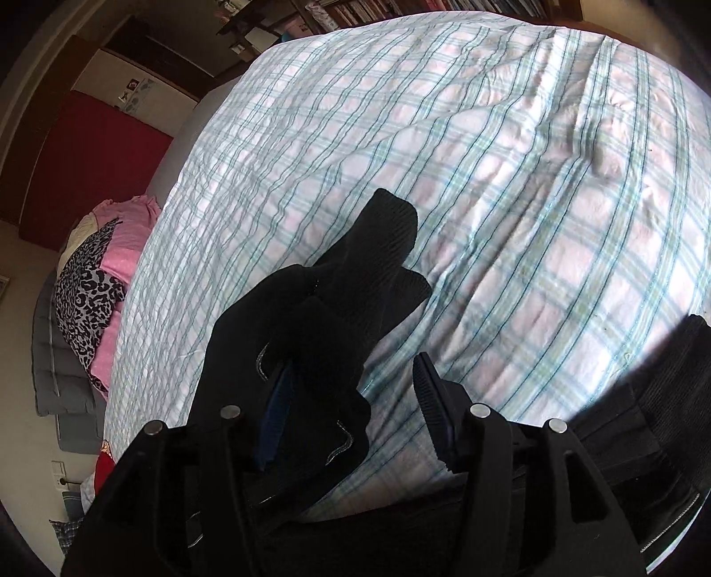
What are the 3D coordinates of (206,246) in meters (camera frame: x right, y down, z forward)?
(-0.205, -0.063, 0.341)

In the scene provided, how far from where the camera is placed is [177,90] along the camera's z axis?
2.215 m

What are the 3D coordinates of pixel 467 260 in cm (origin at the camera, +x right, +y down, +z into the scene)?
(6.3, -1.7, 14.0)

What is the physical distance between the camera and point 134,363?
457 millimetres

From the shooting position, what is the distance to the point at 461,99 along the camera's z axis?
16.1cm

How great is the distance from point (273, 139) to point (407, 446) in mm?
354

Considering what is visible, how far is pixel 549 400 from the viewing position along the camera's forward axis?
0.093m

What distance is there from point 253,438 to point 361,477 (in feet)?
0.366

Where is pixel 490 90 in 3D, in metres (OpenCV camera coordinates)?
(0.104, -0.151, 0.146)

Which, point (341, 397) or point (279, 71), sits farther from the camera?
point (279, 71)

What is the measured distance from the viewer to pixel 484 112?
0.480 ft

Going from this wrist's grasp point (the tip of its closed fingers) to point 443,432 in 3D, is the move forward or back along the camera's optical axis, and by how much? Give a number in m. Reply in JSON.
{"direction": "back", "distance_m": 0.056}

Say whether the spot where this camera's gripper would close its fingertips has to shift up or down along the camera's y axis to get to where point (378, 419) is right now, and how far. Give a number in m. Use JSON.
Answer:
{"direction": "down", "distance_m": 0.040}

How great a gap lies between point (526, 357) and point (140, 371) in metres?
0.650

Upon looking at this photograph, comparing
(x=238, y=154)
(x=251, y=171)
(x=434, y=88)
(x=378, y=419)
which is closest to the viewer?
(x=378, y=419)

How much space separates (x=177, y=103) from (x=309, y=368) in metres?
3.873

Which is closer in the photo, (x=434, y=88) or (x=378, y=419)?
(x=378, y=419)

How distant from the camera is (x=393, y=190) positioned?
18.2cm

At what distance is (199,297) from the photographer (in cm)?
32.1

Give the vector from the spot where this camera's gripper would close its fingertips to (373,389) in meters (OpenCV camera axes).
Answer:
(0.011, 0.023, 0.029)

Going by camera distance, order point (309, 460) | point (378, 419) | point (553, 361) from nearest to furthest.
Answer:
point (553, 361)
point (309, 460)
point (378, 419)

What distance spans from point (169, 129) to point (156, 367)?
3348 millimetres

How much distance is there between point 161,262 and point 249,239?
0.298 m

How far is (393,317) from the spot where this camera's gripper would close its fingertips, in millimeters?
35

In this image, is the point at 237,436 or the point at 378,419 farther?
the point at 378,419

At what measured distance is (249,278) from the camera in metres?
0.258

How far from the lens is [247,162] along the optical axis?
0.327 meters
